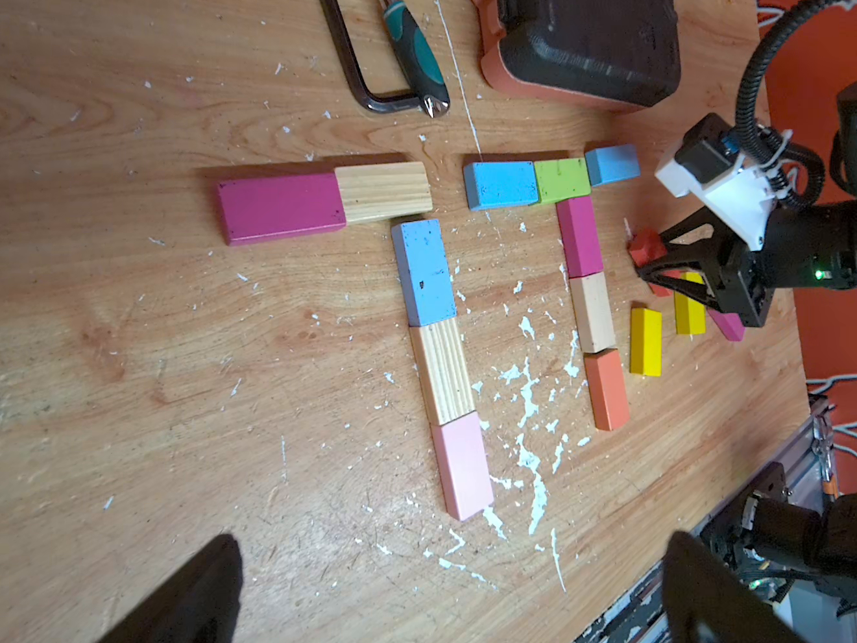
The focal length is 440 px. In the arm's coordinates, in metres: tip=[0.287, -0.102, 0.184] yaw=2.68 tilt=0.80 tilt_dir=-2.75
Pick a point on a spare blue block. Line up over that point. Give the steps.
Spare blue block: at (611, 162)
Going straight down, the gripper lands at: (276, 439)
Gap right in the image ≈ 0.269 m
Gap up in the image ≈ 0.200 m
Image right, in the arm's axes = (cos(yaw), sin(yaw)) = (cos(2.68), sin(2.68)) = (-0.895, 0.445)
Image up, in the arm's axes = (-sin(yaw), cos(yaw)) = (-0.445, -0.895)
Move = gap right × image right + gap up × image up = 0.269 × (-0.895, 0.445) + 0.200 × (-0.445, -0.895) = (-0.330, -0.059) m
Target = tip + move = (0.287, -0.102) + (-0.330, -0.059) = (-0.043, -0.161) m
Distance to move = √((-0.330)² + (-0.059)²) = 0.335 m
Already lined up (within 0.02 m)? 0.335 ≥ 0.02, so no
